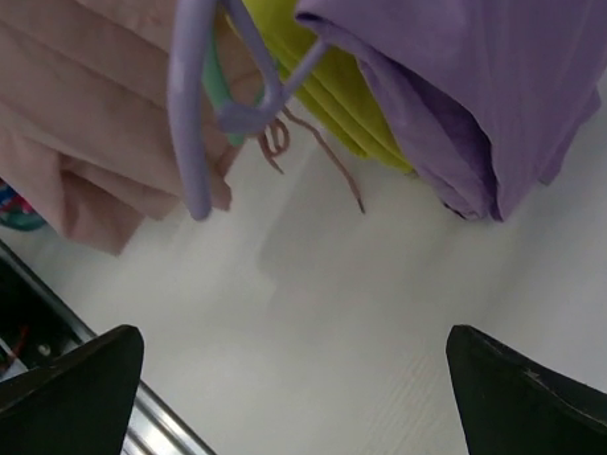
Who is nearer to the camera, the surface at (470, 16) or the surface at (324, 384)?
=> The surface at (470, 16)
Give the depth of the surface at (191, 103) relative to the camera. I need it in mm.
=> ~158 millimetres
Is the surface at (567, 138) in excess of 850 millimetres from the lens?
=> No
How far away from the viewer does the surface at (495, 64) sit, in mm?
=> ~241 millimetres
